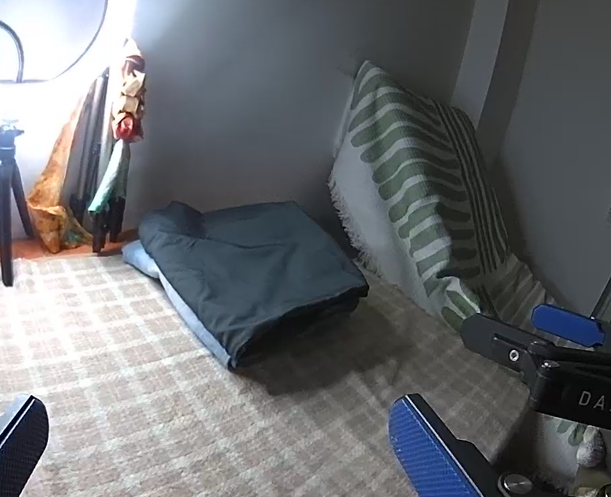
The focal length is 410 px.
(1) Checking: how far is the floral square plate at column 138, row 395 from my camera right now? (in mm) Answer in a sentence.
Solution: I'd need a view that shows the floral square plate, and this one doesn't.
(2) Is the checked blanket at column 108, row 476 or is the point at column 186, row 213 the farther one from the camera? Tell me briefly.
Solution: Looks like the point at column 186, row 213.
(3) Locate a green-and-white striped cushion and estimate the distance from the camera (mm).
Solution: column 417, row 182, 846mm
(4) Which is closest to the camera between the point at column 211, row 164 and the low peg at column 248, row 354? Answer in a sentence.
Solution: The camera can't see the low peg from here.
